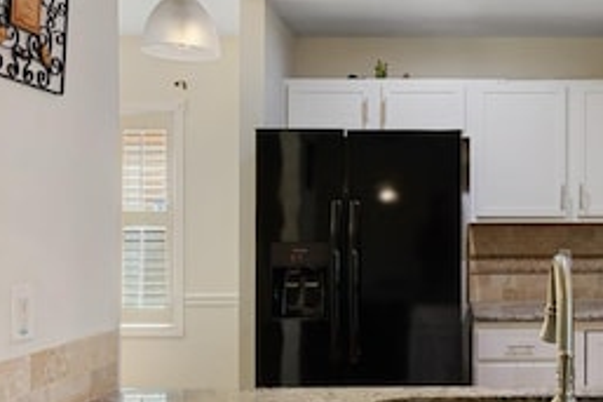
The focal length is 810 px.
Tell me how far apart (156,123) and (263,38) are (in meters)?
1.58

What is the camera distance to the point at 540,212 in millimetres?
4216

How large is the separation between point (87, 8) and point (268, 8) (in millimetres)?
2327

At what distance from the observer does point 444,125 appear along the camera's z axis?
14.1ft

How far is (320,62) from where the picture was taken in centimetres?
489

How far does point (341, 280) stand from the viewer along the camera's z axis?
3722 mm

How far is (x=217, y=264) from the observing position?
545cm

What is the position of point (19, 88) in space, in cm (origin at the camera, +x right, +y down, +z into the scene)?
(-53, -21, 175)

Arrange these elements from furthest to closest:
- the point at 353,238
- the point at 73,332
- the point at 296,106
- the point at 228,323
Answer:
the point at 228,323
the point at 296,106
the point at 353,238
the point at 73,332

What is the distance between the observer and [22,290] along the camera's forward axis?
5.58 ft

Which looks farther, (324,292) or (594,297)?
(594,297)

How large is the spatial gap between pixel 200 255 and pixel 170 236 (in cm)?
23

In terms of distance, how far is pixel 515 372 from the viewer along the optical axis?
3.76 meters

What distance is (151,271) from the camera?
5526mm

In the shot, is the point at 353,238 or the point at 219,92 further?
the point at 219,92

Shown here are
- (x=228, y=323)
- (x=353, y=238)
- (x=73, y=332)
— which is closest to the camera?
(x=73, y=332)

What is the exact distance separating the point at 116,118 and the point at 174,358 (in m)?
3.42

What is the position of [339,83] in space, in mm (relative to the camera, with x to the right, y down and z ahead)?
(214, -604, 4415)

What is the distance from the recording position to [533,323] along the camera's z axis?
379 centimetres

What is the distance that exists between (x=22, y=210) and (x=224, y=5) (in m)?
2.95

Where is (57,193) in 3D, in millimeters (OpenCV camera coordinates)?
(-505, -5, 1881)

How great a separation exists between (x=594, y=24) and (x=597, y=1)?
16.8 inches

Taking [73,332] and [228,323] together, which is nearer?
[73,332]
